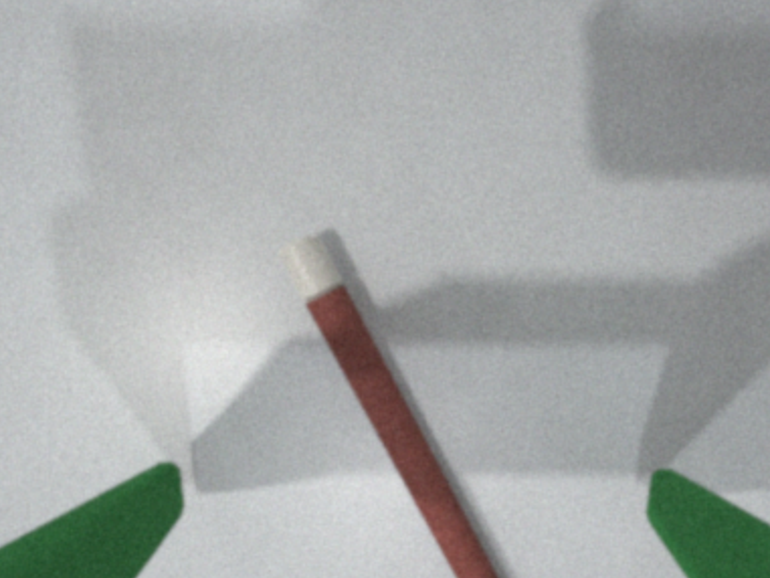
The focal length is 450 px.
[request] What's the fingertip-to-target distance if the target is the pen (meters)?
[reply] 0.014 metres.
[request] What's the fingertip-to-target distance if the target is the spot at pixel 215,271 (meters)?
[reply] 0.067 metres.
